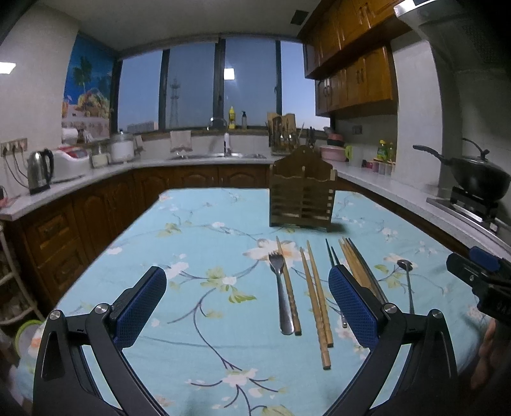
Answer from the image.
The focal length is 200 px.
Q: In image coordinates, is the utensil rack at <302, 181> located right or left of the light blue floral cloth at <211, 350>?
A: right
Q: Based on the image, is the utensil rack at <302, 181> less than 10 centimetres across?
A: No.
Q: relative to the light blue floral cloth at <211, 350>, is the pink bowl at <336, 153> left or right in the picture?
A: right
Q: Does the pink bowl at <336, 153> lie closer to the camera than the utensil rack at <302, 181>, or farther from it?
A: farther
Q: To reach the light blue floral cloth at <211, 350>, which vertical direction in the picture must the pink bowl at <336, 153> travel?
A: down
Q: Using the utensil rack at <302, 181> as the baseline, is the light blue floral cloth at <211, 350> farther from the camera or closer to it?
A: closer
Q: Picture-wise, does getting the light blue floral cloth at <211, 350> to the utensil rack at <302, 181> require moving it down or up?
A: up
